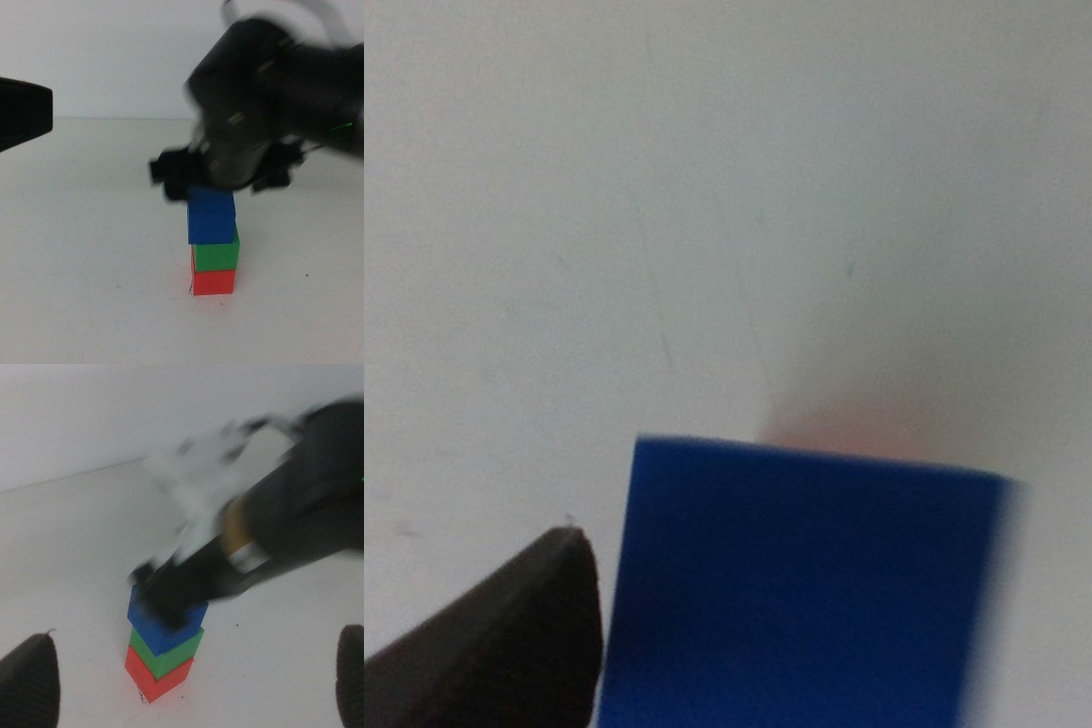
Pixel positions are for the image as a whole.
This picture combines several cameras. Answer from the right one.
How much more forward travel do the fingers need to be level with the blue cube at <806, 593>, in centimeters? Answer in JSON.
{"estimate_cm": 1.5}
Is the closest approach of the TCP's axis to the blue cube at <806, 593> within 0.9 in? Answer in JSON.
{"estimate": true}
